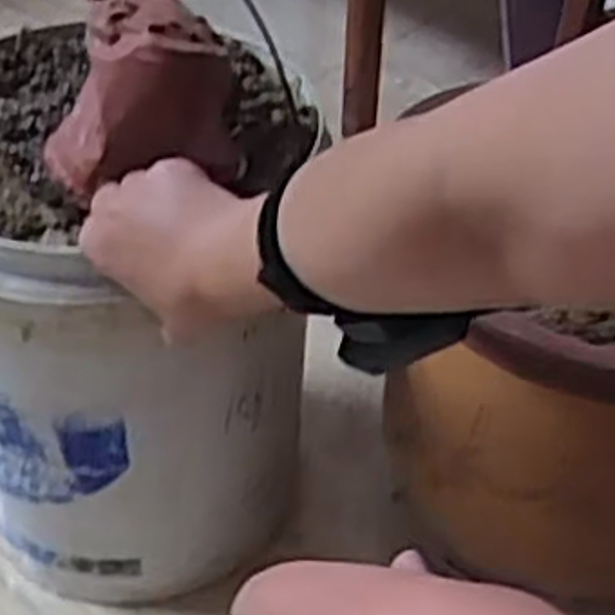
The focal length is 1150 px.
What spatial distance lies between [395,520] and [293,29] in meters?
1.013

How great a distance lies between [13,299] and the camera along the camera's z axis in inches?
28.93

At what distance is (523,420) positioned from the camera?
73.0 cm

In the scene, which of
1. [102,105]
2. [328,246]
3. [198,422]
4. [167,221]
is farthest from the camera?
[198,422]

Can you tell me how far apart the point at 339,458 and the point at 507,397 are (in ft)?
1.403

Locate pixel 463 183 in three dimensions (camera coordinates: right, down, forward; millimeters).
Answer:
(56, -44, 405)

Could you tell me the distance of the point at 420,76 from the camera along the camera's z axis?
1718 mm

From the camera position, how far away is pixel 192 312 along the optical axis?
2.127ft

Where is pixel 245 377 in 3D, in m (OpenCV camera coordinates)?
(-0.045, 0.050, 0.860)

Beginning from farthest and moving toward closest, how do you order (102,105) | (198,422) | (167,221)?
1. (198,422)
2. (102,105)
3. (167,221)

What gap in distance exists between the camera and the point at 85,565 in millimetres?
947

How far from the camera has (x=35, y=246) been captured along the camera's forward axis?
72.3 cm

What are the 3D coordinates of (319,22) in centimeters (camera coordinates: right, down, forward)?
(1.9, -46.5, 184.2)

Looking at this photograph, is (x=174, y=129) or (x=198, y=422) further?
(x=198, y=422)

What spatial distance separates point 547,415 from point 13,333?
344 mm

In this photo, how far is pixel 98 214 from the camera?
2.224ft

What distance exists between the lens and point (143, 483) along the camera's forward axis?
88.0cm

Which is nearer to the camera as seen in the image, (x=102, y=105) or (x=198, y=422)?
(x=102, y=105)

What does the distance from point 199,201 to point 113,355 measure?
0.153m

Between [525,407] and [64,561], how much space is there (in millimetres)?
422

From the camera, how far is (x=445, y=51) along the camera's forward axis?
177.9cm

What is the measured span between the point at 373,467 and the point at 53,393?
40.5 cm

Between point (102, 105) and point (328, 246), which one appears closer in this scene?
point (328, 246)
